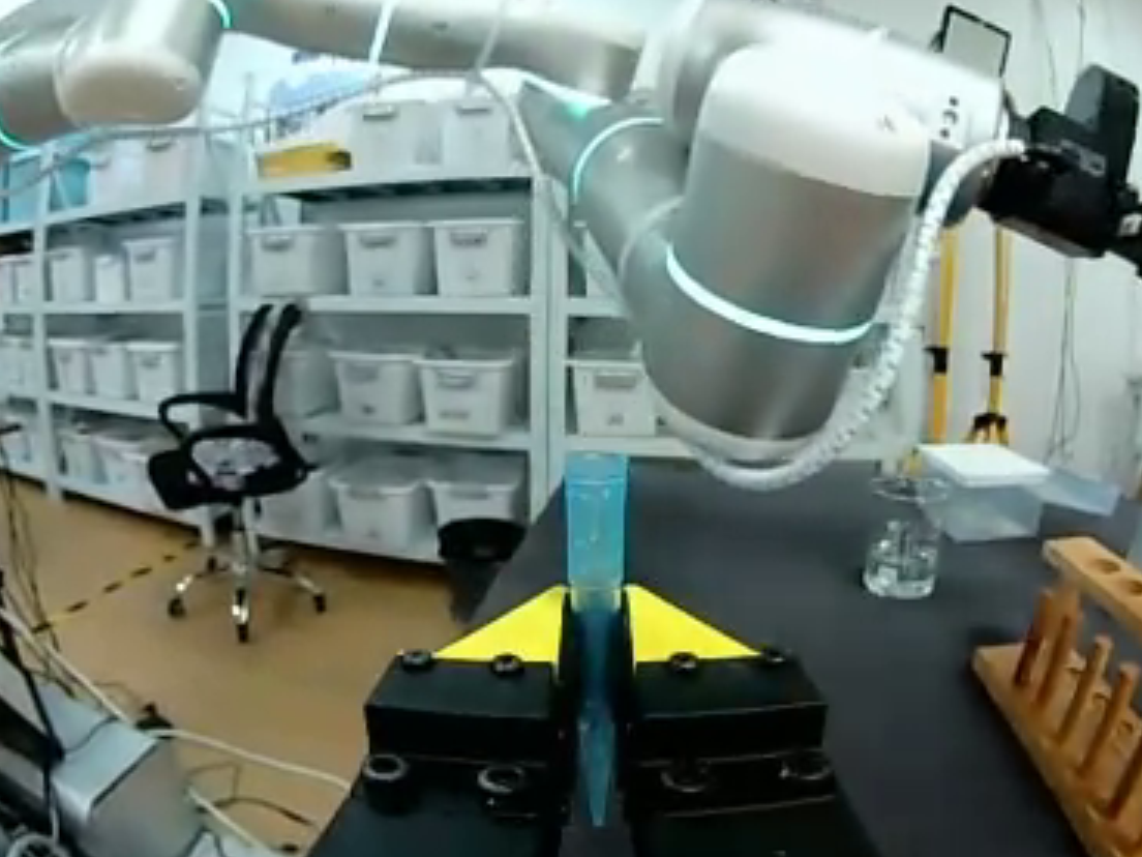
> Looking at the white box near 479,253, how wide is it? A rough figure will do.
279mm
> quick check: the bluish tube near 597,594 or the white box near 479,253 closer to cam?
the bluish tube
